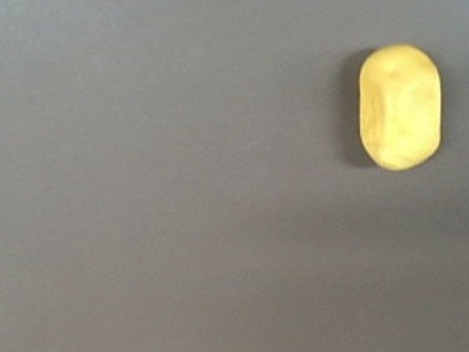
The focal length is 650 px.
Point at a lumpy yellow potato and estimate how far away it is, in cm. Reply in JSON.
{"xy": [397, 76], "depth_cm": 45.5}
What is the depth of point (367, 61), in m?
0.47
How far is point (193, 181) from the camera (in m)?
0.54
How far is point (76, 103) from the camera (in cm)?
51.4
